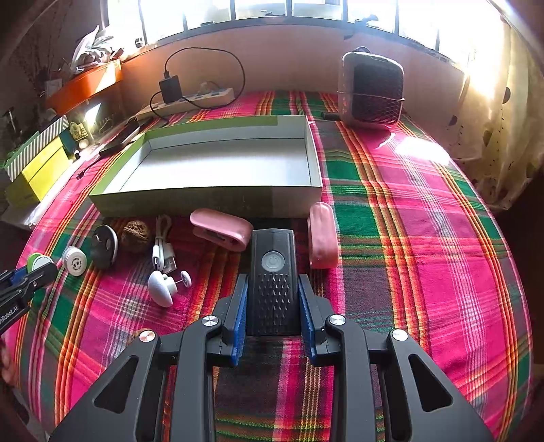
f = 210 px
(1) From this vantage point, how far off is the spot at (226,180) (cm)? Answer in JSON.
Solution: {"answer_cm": 21.4}
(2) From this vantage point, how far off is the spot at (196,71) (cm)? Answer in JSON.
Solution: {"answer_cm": 43.0}
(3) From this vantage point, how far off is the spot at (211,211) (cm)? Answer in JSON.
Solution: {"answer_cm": 15.4}
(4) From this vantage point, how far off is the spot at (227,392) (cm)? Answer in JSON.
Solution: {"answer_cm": 9.4}
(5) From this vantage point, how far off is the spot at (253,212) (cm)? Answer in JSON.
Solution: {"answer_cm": 17.3}
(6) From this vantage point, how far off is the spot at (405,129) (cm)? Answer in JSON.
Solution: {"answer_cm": 32.3}
